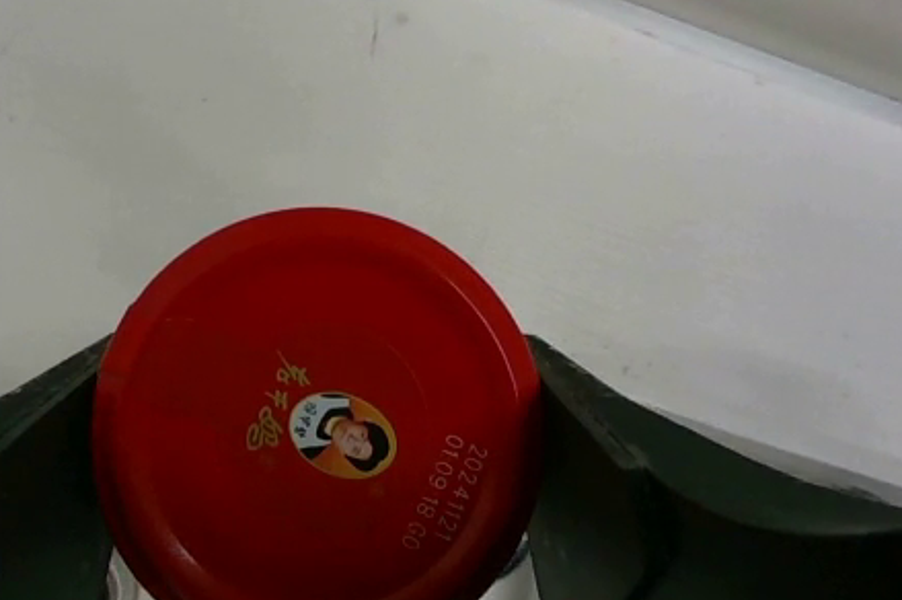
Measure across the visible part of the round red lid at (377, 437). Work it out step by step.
Physical span ~ 6.4 cm
Edge pixels: (93, 437), (539, 437)
Span in the image = 539 - 93 = 446 px
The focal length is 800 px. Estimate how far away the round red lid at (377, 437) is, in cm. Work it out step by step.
Depth = focal length * physical span / span in the image = 800 * 6.4 / 446 = 11.5 cm
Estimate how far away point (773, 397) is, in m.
0.406
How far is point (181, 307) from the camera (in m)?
0.115
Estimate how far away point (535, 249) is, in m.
0.412
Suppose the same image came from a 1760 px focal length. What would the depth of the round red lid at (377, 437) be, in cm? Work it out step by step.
Depth = focal length * physical span / span in the image = 1760 * 6.4 / 446 = 25.3 cm
